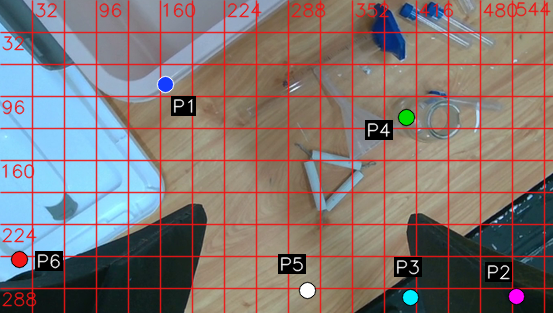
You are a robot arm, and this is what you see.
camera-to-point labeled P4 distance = 332 mm.
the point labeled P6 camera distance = 395 mm.
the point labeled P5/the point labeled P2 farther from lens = The point labeled P5.
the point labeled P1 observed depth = 232 mm.
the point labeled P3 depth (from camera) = 404 mm.
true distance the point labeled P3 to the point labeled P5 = 125 mm.
